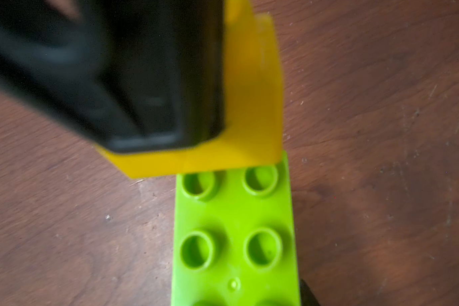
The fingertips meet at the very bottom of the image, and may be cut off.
In the left-right direction, the lime-green studded brick at column 212, row 299 is displaced from the claw by 0.011 meters left.
Seen from the camera, the lime-green studded brick at column 212, row 299 lies at a depth of 0.061 meters.
